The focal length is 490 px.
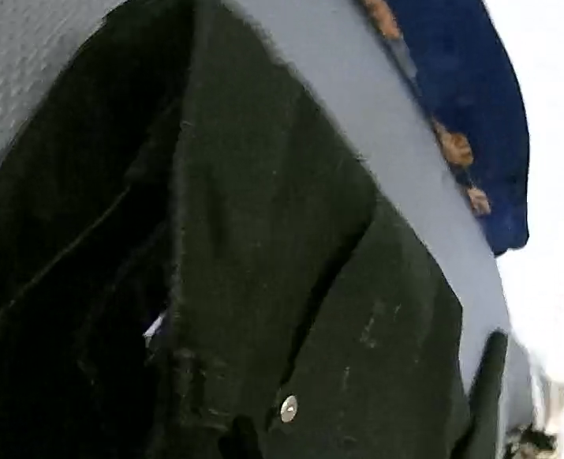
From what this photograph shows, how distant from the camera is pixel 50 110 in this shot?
12.7 centimetres

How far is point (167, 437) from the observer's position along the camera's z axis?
95 millimetres

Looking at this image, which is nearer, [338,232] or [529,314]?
[338,232]

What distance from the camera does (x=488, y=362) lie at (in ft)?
1.927

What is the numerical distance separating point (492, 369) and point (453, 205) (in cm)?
22.3

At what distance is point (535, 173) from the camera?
25.98 inches

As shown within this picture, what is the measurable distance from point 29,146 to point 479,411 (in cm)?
54.0

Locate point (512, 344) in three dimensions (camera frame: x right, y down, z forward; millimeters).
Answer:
(507, 224, 948)

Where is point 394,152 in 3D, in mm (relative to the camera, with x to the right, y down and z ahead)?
(95, -66, 401)

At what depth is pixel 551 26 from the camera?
1.607 ft

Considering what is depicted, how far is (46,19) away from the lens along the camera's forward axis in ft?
0.472

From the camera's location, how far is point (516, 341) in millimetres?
971

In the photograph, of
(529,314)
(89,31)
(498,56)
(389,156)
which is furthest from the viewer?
(529,314)

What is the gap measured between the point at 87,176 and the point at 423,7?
397 millimetres

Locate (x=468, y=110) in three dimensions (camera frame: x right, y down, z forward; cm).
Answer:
(20.7, -13.3, 49.9)

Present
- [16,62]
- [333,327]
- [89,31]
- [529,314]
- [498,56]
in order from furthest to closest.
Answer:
[529,314]
[498,56]
[333,327]
[89,31]
[16,62]

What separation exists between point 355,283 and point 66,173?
120 mm

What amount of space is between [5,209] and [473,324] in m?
0.546

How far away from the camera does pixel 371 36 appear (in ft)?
1.433

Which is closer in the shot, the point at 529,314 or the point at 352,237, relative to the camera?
the point at 352,237

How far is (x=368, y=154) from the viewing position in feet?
1.149

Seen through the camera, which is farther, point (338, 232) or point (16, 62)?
point (338, 232)

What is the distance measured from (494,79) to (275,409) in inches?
18.06
